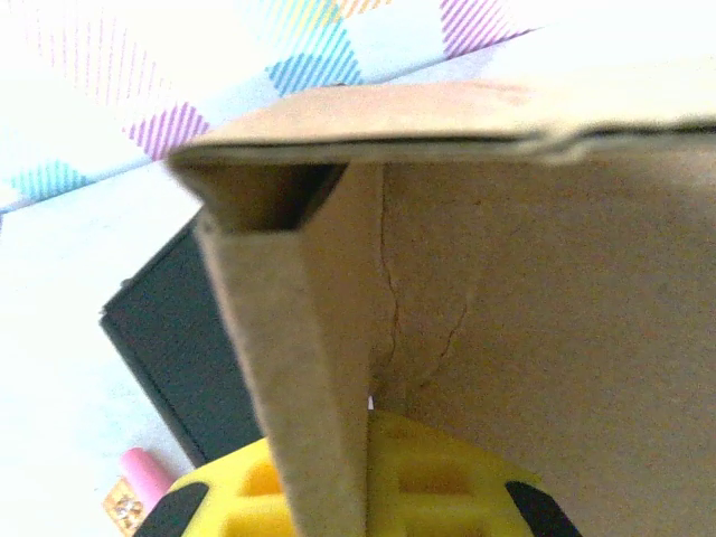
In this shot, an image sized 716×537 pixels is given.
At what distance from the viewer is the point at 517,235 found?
114 millimetres

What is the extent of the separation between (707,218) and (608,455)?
6.8 centimetres

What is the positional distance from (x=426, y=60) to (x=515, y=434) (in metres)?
0.424

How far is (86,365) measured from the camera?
0.431 metres

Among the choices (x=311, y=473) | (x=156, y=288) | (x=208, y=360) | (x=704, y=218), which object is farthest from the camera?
(x=156, y=288)

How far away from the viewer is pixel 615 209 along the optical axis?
110mm

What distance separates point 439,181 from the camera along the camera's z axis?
0.371 feet

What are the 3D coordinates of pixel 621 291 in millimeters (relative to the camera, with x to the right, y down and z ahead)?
(70, 6, 112)

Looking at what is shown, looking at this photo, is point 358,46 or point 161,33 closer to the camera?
point 161,33

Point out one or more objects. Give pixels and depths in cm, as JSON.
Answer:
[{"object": "paper box", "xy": [537, 281], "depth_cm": 11.5}, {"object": "black case", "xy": [180, 337], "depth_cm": 33.6}]

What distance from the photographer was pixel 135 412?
0.399 m

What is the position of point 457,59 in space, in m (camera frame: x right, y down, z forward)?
(0.108, -0.215, 0.446)

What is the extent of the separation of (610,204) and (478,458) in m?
0.076

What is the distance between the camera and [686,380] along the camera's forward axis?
4.50 inches

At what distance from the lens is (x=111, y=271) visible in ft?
1.528

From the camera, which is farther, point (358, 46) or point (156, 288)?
point (358, 46)

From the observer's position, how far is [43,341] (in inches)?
17.97

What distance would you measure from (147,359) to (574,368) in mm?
313
